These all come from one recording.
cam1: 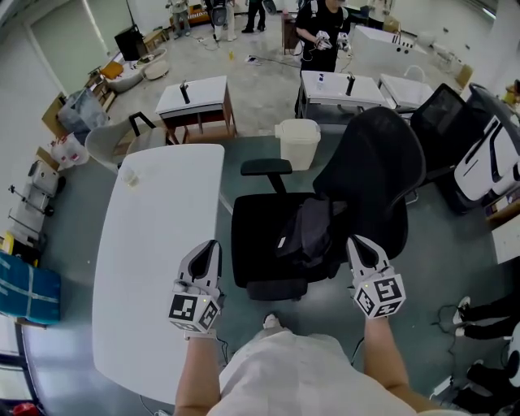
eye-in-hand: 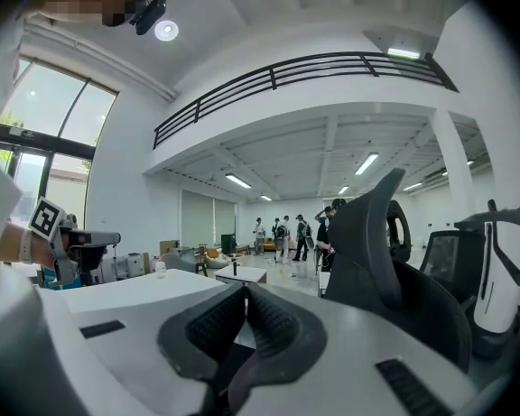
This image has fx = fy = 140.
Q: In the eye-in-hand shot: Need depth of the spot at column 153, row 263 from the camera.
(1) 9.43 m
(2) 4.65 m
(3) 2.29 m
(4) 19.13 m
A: 3
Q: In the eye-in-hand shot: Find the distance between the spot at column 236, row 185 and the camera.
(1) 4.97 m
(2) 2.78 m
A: 1
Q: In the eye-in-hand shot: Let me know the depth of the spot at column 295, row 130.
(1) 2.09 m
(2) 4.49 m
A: 1
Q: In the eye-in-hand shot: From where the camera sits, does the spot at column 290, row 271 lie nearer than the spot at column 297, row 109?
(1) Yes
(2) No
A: 2
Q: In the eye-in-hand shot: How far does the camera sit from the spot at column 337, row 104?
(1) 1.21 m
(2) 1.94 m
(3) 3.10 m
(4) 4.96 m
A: 1
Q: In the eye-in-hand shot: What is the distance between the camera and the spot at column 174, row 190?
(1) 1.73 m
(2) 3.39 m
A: 2
